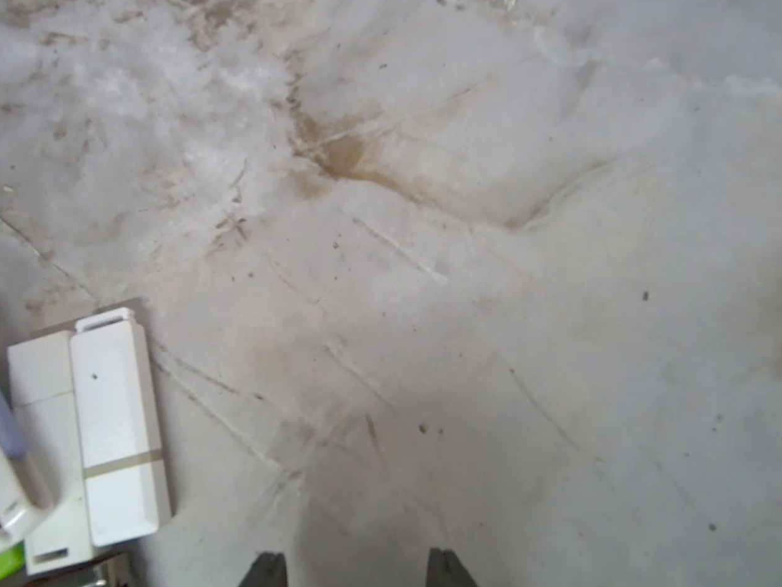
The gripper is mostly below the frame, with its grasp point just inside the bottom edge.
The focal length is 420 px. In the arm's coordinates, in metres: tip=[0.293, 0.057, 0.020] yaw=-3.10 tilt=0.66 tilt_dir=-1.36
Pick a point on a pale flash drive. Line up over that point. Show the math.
Pale flash drive: at (107, 345)
Where the gripper would land: (366, 560)
Gap right in the image: about -0.069 m
Gap up in the image: about 0.050 m
Image right, in the arm's axes = (cos(yaw), sin(yaw)) = (cos(-3.10), sin(-3.10)) = (-0.999, -0.042)
Image up, in the arm's axes = (-sin(yaw), cos(yaw)) = (0.042, -0.999)
Move = gap right * image right + gap up * image up = -0.069 * (-0.999, -0.042) + 0.050 * (0.042, -0.999) = (0.071, -0.047) m
Target = tip + move = (0.293, 0.057) + (0.071, -0.047) = (0.364, 0.010) m
Length of the move = sqrt(0.071^2 + (-0.047)^2) = 0.085 m
Lined up before the move (within 0.02 m)? 0.085 >= 0.02, so no
